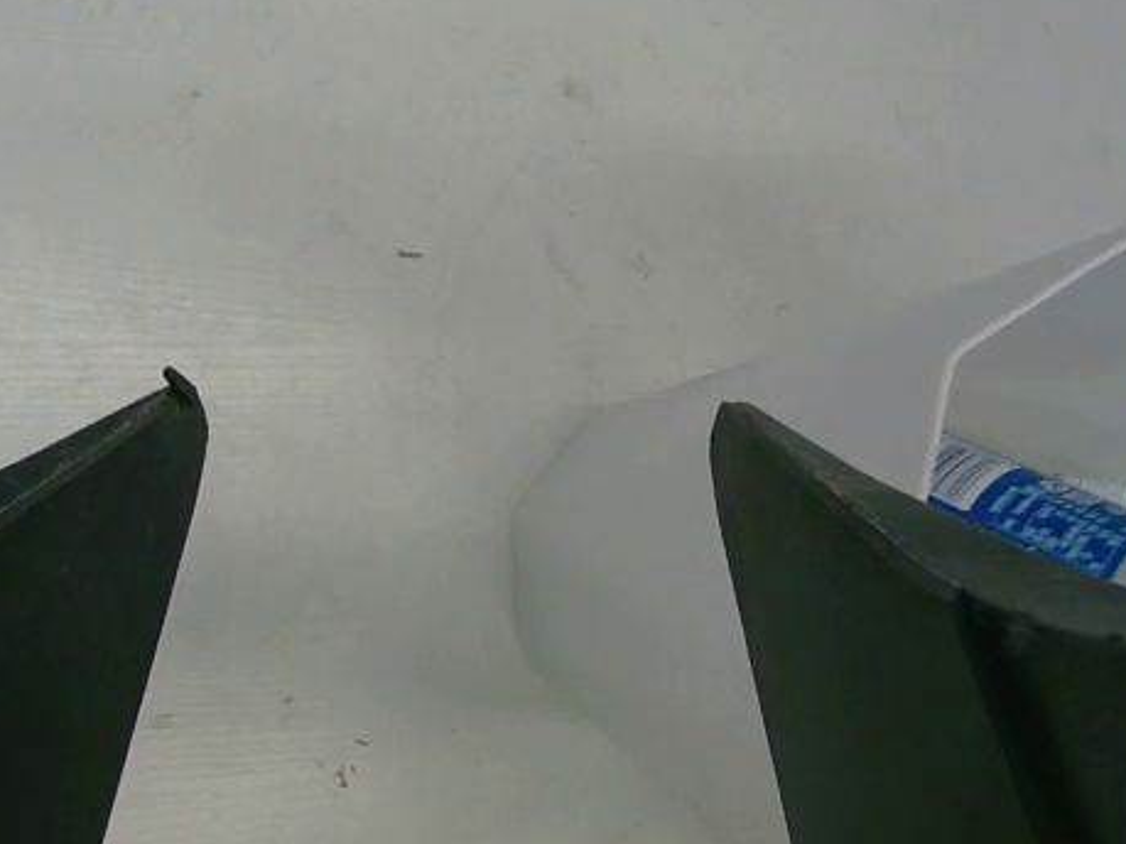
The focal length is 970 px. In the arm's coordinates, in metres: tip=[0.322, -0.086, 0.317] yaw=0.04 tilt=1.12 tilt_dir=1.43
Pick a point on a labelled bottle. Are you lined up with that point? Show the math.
Labelled bottle: pixel (1026, 506)
Where the gripper would land if lowered straight down: (252, 470)
Offset right in the picture ≈ 0.265 m
Offset up in the picture ≈ -0.014 m
Picture right, in the arm's axes = (cos(yaw), sin(yaw)) = (cos(0.04), sin(0.04)) = (0.999, 0.040)
Picture up, in the arm's axes = (-sin(yaw), cos(yaw)) = (-0.040, 0.999)
Move = offset right * picture right + offset up * picture up = 0.265 * (0.999, 0.040) + (-0.014) * (-0.040, 0.999) = (0.265, -0.003) m
New position = tip + move = (0.322, -0.086) + (0.265, -0.003) = (0.587, -0.089) m
Distance to move = sqrt(0.265^2 + (-0.003)^2) = 0.265 m
Lined up (within 0.02 m)? 0.265 >= 0.02, so no
